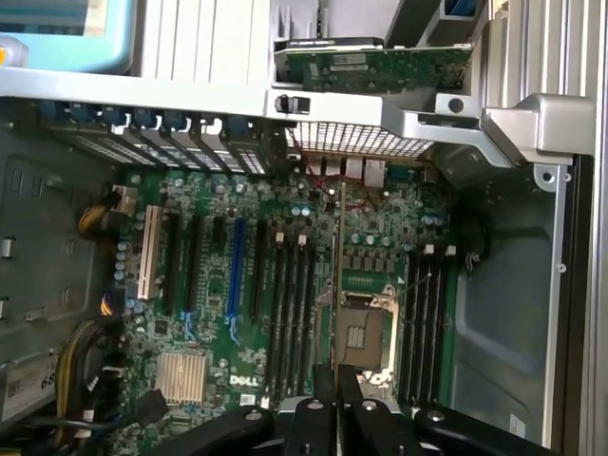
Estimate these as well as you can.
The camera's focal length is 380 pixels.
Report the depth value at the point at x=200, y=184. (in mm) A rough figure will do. The camera is 359 mm from the point at x=200, y=184.
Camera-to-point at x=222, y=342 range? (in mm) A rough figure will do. It's 351 mm away.
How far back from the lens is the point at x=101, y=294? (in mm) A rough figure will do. It's 343 mm away.
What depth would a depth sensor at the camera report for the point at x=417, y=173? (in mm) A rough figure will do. Estimated at 353 mm.
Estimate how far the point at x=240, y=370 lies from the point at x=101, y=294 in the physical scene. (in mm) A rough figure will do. Somewhere around 147 mm.
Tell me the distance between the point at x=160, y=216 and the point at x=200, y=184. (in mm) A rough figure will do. They're about 48 mm apart.
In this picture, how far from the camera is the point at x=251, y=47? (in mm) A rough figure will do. That's 387 mm.
